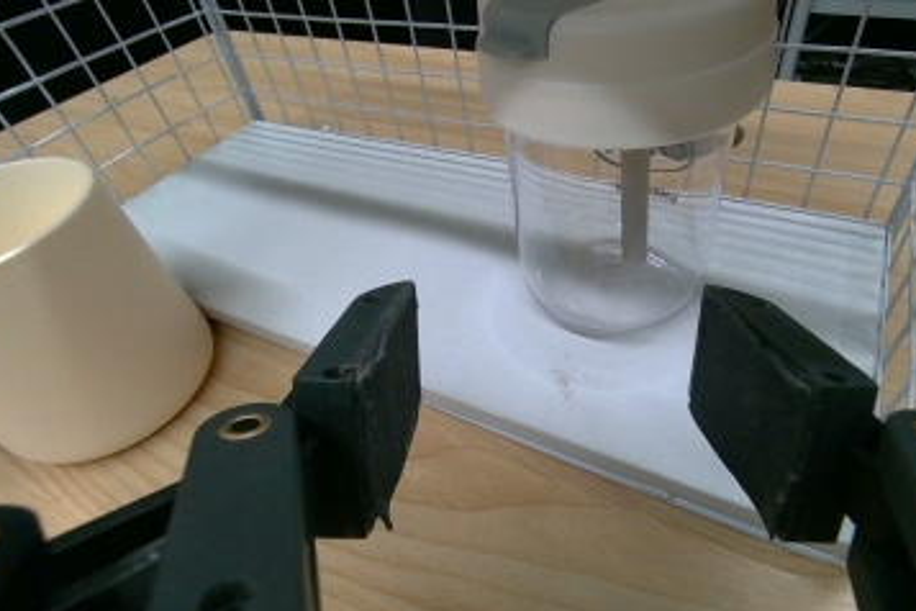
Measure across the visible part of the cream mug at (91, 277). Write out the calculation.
True span ≈ 10.8 cm
Opposite edges: (91, 170), (91, 458)
Span in the image = 458 − 170 = 288 px
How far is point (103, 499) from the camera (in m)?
0.21
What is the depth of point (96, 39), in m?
0.76
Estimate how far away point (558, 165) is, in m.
0.16
